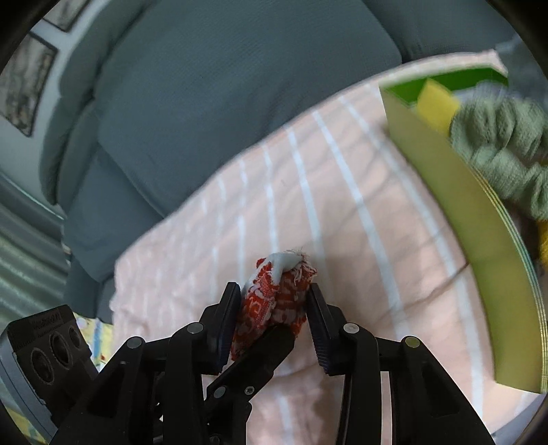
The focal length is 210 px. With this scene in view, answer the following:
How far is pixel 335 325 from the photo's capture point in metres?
0.078

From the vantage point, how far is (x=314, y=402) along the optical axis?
0.434 ft

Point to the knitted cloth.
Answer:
[507,147]

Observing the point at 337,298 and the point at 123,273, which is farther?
the point at 123,273

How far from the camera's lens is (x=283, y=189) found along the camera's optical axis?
0.278 meters

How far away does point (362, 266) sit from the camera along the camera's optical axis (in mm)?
168

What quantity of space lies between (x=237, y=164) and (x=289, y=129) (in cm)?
11.8

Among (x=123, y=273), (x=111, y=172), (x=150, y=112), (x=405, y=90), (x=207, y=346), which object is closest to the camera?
(x=207, y=346)

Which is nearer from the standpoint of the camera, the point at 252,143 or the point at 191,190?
the point at 252,143

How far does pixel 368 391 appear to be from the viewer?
4.3 cm

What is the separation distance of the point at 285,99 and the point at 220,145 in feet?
0.485

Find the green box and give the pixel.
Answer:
(462, 205)

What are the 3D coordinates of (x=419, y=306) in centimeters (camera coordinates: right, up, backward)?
(11.0, -5.4, -12.2)

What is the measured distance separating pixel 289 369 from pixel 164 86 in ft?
1.532

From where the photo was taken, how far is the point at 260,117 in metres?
0.322

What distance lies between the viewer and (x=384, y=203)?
0.179 m

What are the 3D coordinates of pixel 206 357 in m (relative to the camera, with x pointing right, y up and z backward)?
(-0.023, -0.044, -0.064)

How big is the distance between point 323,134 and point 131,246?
1.885 ft

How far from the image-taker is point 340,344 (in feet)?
0.228
